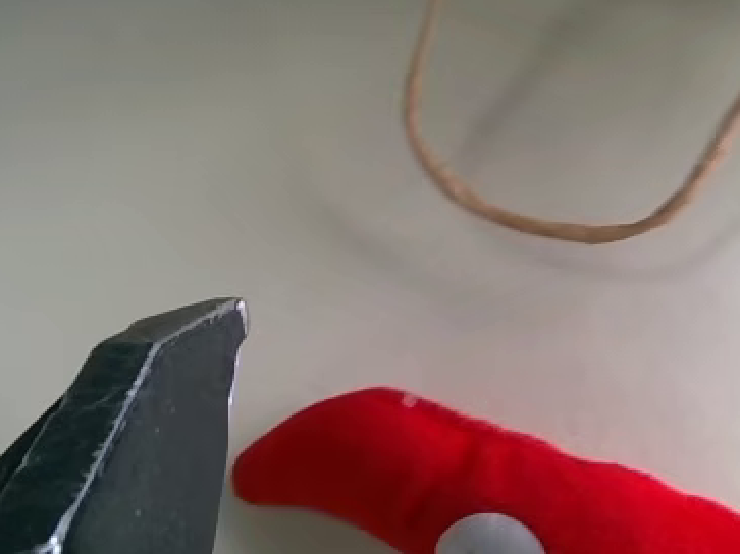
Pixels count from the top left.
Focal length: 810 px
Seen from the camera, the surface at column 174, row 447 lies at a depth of 8.0 centimeters.
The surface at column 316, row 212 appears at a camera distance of 19.8 centimeters.
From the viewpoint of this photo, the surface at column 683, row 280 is 17.6 centimeters away.
